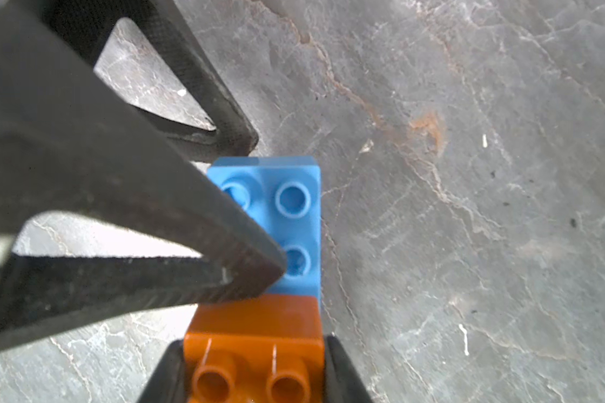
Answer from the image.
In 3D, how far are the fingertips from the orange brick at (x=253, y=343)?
1.7 centimetres

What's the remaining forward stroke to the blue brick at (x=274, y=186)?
2.1 centimetres

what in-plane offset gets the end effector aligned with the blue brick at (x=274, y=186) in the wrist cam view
Right: 0.5 centimetres and up: 3.6 centimetres

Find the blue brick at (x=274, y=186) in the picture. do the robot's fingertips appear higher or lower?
Lower

